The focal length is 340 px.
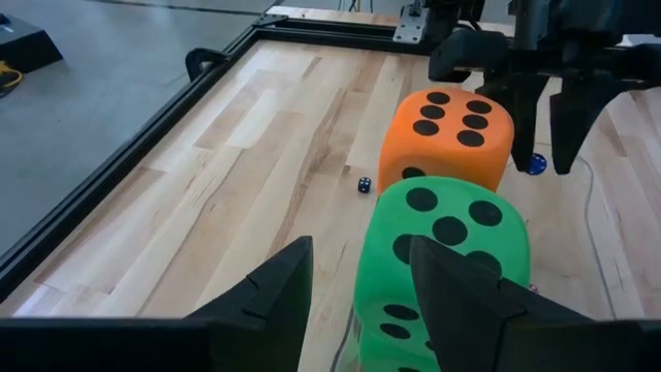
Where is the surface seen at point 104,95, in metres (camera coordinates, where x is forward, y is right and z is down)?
(2.351, -1.623, -0.664)

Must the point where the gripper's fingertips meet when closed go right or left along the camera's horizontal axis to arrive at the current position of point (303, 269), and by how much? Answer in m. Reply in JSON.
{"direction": "left", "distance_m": 0.018}

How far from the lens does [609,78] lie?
249mm

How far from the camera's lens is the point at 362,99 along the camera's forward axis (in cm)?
53.7

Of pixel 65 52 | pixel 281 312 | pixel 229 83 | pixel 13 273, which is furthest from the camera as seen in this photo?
pixel 65 52

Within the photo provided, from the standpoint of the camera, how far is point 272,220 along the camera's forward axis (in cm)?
37.8

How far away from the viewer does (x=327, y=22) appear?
2.330 feet

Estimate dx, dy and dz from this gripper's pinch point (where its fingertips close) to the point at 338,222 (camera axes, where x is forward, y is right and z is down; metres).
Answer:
(0.265, -0.005, 0.018)

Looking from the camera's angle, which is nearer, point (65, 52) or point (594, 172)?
point (594, 172)

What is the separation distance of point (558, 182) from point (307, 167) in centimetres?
31.0

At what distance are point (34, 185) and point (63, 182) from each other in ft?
0.502

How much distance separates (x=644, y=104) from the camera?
0.503 metres

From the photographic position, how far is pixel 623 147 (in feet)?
1.454

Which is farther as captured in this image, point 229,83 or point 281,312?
point 229,83

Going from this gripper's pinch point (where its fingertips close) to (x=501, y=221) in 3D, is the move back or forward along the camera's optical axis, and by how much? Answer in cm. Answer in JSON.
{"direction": "forward", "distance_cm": 3.1}

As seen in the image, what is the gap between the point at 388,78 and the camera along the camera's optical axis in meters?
0.579

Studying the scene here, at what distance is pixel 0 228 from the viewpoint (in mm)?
1585

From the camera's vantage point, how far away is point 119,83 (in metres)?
2.467

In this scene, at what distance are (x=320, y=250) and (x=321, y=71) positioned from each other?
371 millimetres

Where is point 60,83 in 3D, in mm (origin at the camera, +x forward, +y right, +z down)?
(2491, -2056, -797)

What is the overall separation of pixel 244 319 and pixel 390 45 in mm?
664

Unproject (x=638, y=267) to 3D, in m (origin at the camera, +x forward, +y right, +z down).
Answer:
(0.326, 0.301, 0.077)

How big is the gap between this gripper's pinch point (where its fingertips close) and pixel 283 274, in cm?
4.0

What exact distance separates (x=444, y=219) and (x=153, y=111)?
2.464 meters

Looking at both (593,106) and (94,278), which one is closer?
(593,106)

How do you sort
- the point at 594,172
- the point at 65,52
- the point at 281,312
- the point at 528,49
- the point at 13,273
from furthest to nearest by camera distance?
the point at 65,52 > the point at 594,172 > the point at 13,273 > the point at 528,49 > the point at 281,312

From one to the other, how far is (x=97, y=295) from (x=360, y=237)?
26.8cm
